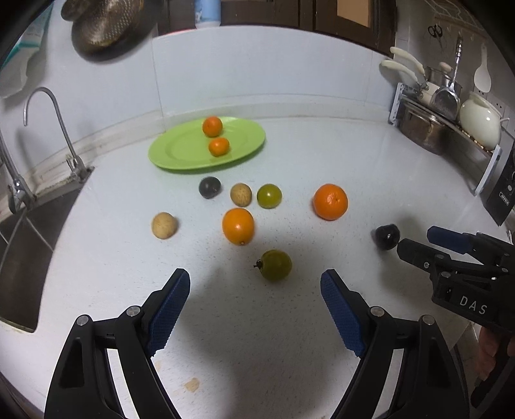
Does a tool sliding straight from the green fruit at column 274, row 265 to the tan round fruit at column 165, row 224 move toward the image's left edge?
Yes

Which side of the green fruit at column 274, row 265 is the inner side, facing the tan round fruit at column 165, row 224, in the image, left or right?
Left

